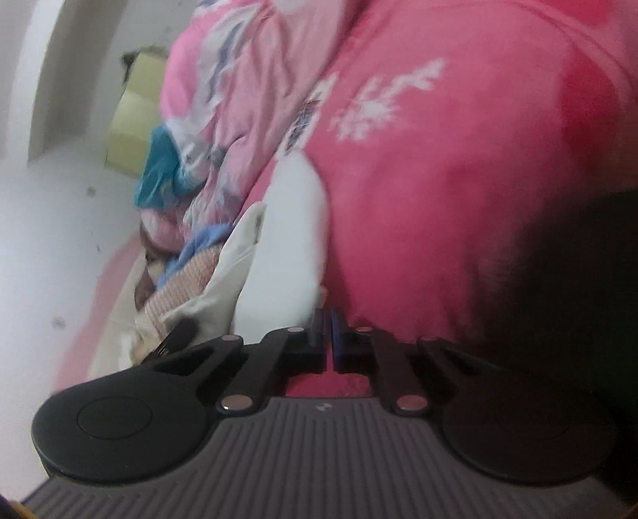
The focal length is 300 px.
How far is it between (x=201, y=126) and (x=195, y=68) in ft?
0.63

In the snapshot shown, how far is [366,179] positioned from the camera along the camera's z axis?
0.19 meters

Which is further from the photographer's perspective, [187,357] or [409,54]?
[409,54]

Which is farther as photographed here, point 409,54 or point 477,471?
point 409,54

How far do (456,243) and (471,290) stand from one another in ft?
0.07

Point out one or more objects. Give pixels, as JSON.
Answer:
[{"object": "white garment", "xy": [287, 239]}]

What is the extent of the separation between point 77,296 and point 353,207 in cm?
175.8

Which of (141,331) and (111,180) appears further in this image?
(111,180)

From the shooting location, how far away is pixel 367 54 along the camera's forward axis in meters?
0.31

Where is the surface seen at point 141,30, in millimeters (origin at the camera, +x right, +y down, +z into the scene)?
(-1678, -1983, 1790)

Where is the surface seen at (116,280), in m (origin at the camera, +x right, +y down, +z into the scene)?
(-1.239, 0.199, 1.455)

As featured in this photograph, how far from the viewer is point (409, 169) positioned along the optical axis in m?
0.15

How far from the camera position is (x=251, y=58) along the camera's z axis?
23.03 inches

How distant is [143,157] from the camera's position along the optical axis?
2.13 metres

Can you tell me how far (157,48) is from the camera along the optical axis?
195.8 centimetres

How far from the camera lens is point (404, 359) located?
0.07 m

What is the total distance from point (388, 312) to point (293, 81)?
1.869ft

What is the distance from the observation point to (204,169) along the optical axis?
0.90m
